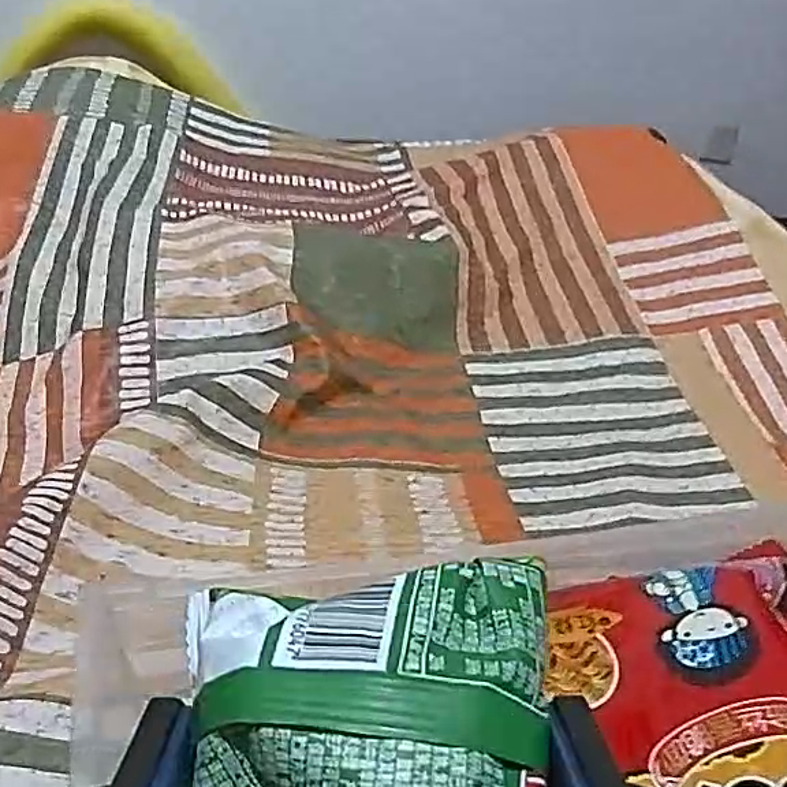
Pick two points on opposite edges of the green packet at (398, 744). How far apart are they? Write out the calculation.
Actual span ~ 4.6 cm
Edge pixels: (197, 744), (547, 744)
Span in the image = 547 - 197 = 350 px
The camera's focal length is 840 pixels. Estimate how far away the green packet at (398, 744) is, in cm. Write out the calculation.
Distance from the camera = focal length * actual span / span in the image = 840 * 4.6 / 350 = 11.0 cm
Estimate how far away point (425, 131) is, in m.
1.473
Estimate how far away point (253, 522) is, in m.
0.358
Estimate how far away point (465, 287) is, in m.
0.528
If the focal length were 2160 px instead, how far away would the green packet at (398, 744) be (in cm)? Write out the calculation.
Distance from the camera = focal length * actual span / span in the image = 2160 * 4.6 / 350 = 28.4 cm
